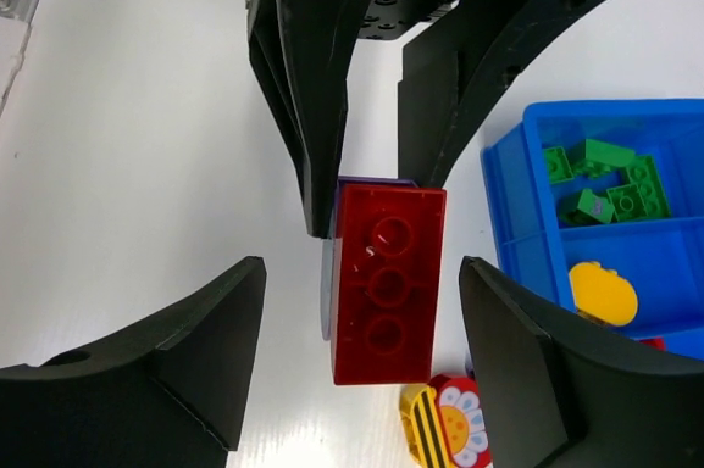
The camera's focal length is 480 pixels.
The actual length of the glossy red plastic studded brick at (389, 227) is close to 0.063 meters.
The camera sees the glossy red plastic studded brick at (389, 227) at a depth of 0.150 meters.
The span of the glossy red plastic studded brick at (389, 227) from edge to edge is 0.033 meters.
